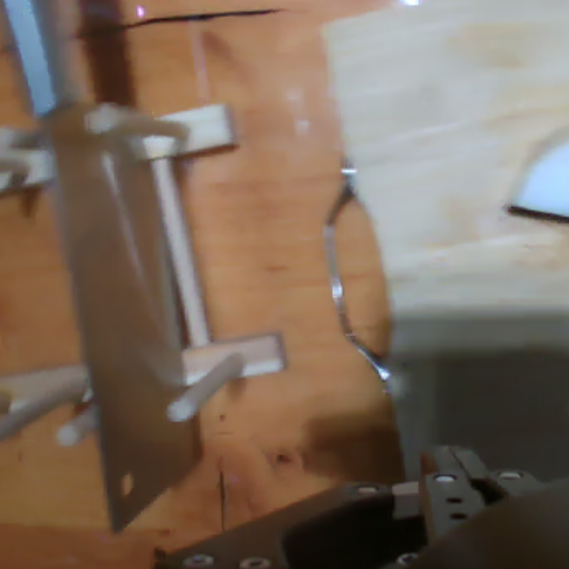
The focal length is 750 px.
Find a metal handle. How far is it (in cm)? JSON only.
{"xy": [35, 23], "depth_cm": 28.3}
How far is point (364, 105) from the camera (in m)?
0.355
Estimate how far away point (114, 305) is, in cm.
32.2
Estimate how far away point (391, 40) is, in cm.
34.9
